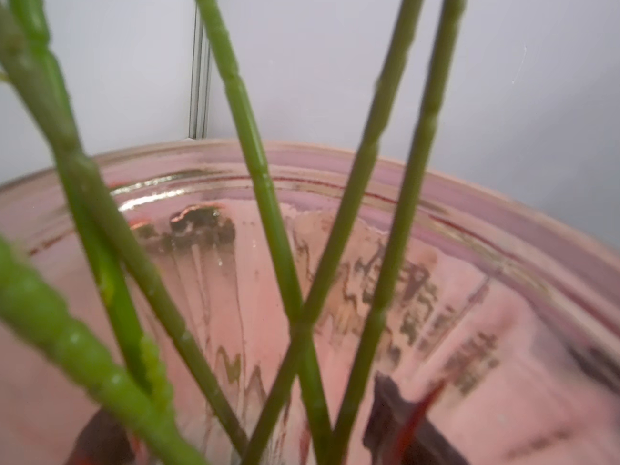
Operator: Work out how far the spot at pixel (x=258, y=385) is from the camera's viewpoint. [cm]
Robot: 21.0 centimeters
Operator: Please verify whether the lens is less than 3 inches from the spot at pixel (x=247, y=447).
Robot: no
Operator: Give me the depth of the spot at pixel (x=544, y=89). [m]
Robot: 0.558 meters
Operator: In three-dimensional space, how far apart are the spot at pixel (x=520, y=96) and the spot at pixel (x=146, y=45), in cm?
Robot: 65.8 centimeters
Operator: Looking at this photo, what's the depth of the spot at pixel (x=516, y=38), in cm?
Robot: 54.2 centimeters
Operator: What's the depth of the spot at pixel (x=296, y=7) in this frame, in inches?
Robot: 24.6 inches
